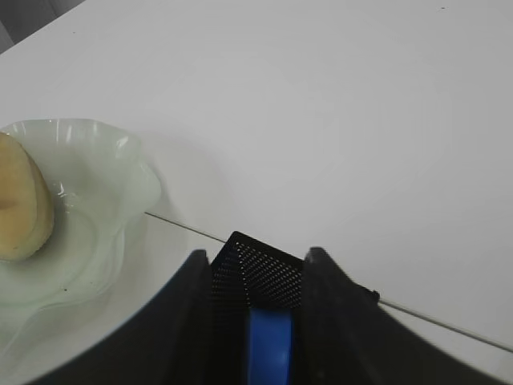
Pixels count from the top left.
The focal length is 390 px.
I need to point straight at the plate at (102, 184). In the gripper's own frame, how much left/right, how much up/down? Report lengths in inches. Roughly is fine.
Left: 5 in, down: 3 in
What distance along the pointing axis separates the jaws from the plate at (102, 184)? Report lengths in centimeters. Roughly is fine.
Around 23 cm
